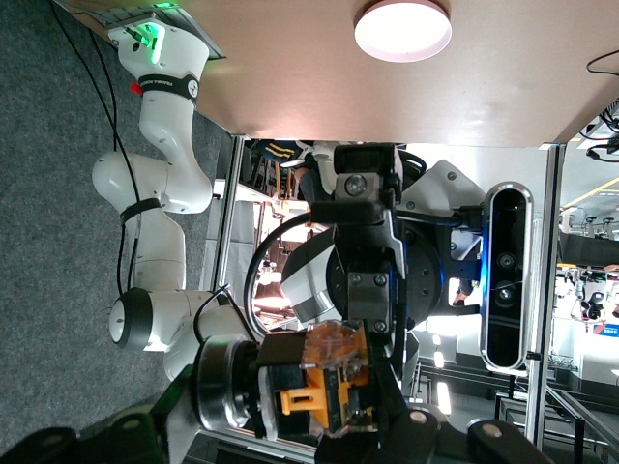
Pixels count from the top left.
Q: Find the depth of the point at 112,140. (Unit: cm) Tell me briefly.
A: The distance from the camera to the point at 112,140 is 98.7 centimetres.
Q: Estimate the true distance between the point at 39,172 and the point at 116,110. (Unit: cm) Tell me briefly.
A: The straight-line distance between the point at 39,172 and the point at 116,110 is 25.8 centimetres.
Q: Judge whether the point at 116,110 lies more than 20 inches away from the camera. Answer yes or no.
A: Yes
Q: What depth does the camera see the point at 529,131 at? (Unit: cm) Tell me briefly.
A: The point at 529,131 sits 117.2 centimetres from the camera.
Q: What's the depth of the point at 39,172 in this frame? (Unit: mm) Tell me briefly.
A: The depth of the point at 39,172 is 807 millimetres.
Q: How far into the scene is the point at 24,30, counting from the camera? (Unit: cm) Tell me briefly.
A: Measured from the camera, the point at 24,30 is 75.0 centimetres away.
